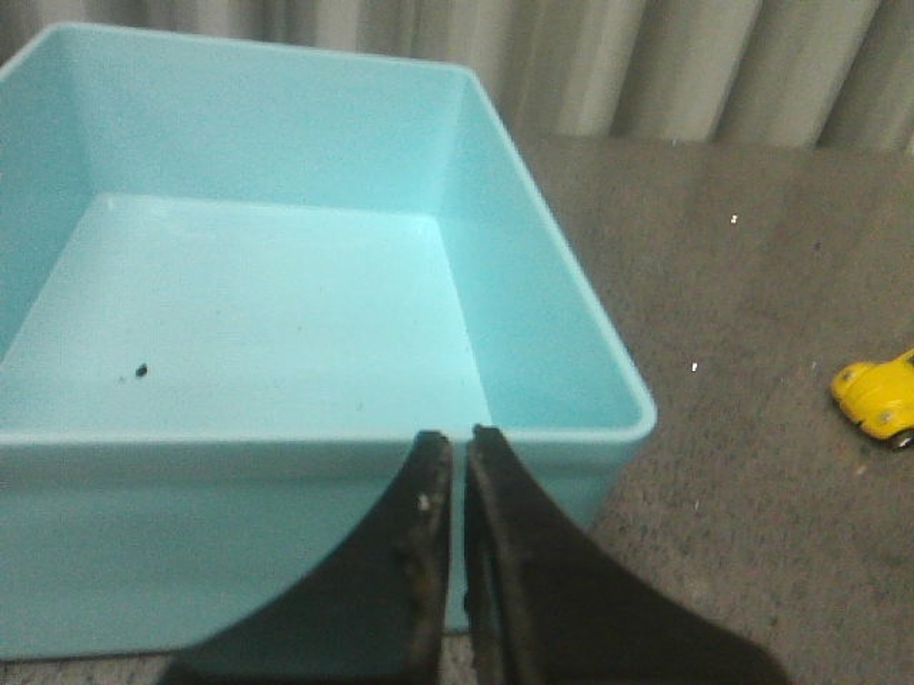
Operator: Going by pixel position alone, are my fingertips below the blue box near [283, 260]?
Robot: Yes
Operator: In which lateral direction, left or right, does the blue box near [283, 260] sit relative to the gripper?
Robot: Left
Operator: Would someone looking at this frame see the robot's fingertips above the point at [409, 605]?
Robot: Yes
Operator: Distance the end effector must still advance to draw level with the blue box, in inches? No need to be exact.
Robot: Roughly 12 inches
